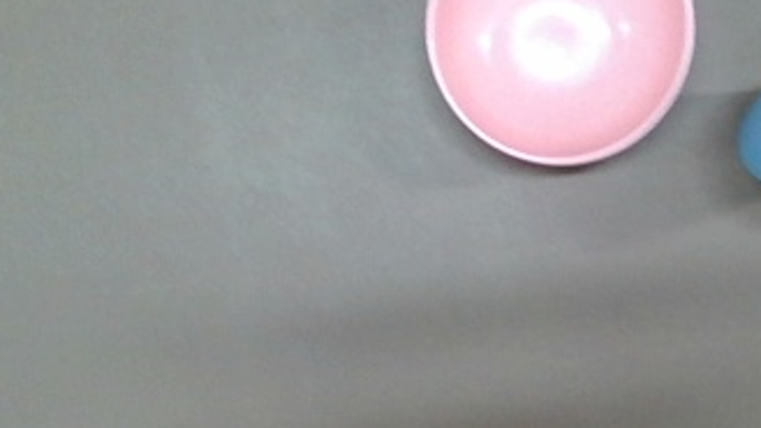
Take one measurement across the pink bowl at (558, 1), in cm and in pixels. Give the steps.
Real span ≈ 13.6 cm
Edges: (426, 27), (692, 27)
Apparent span = 692 - 426 = 266 px
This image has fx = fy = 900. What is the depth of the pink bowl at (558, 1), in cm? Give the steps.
Depth = focal length * real span / apparent span = 900 * 13.6 / 266 = 46.0 cm
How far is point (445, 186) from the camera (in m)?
0.515
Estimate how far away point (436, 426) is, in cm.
53.5
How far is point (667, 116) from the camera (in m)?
0.510
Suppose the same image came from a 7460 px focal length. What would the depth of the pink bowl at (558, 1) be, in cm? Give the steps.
Depth = focal length * real span / apparent span = 7460 * 13.6 / 266 = 381.4 cm
